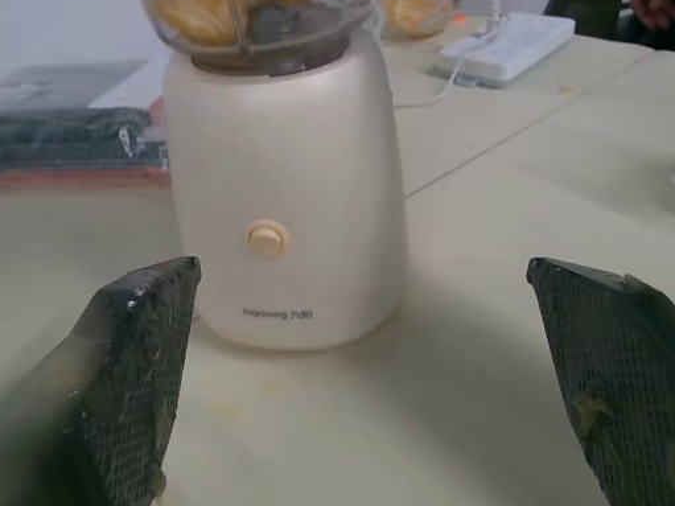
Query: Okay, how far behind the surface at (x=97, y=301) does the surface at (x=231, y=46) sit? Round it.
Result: around 15 centimetres
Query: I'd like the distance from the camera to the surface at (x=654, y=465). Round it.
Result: around 7 centimetres
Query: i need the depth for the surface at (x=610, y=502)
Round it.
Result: around 8 centimetres
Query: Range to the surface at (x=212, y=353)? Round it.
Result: around 29 centimetres
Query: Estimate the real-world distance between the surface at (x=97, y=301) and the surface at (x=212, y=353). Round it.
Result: around 23 centimetres
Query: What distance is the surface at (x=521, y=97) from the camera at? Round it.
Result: around 53 centimetres
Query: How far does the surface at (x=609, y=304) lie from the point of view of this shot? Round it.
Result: around 8 centimetres
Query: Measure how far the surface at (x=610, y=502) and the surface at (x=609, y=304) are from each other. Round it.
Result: around 3 centimetres
